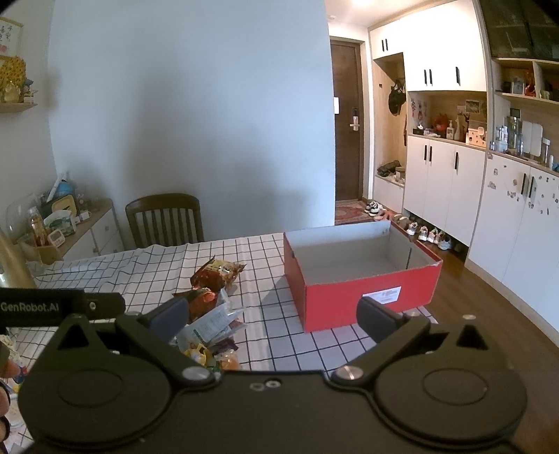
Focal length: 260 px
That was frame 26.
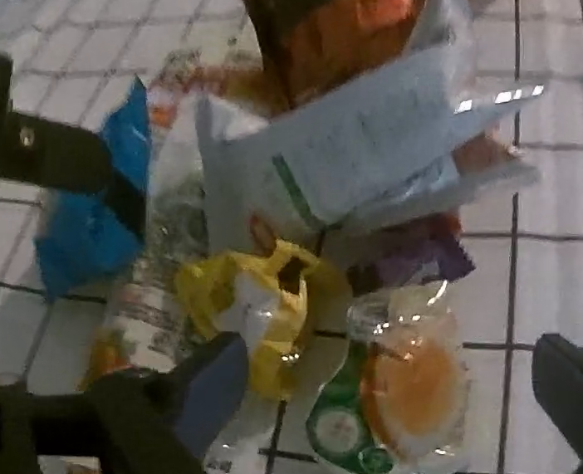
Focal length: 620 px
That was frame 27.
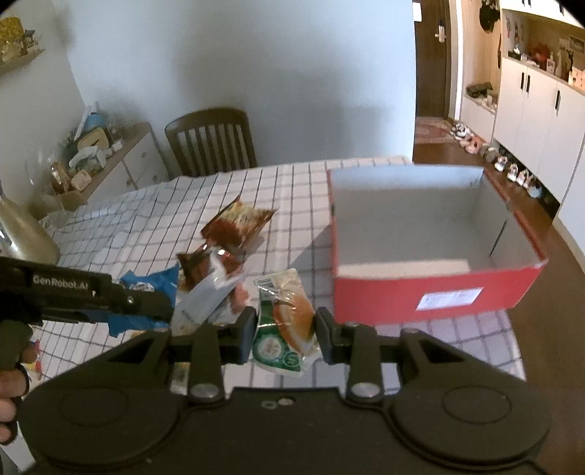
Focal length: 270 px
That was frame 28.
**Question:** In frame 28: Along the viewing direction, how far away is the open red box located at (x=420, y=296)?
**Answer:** 27.4 cm

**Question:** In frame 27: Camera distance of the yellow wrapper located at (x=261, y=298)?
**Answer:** 19.6 cm

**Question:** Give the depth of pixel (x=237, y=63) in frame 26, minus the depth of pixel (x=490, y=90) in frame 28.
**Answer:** -58.4 cm

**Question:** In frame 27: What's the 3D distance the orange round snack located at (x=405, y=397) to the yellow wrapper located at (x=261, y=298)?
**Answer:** 5.5 cm

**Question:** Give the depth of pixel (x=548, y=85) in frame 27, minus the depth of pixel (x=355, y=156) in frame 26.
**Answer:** -284.6 cm

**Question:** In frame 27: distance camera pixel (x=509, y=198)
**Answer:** 24.4 cm

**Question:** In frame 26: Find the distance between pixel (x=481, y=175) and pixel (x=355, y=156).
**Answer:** 183.0 cm

